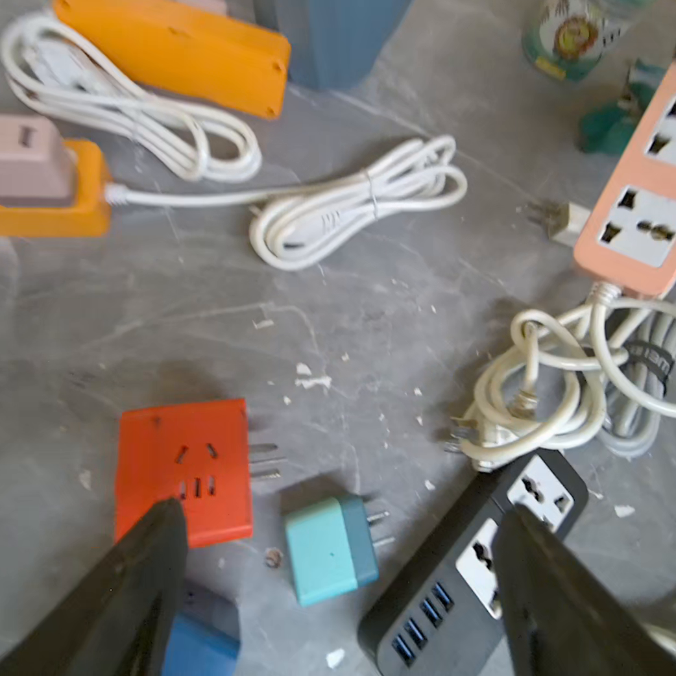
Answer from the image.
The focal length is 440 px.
| the teal USB plug at 331,542 distance along gripper axis | 0.087 meters |
| the teal USB plug at 331,542 vertical misalignment, end effector frame | down: 0.135 meters |
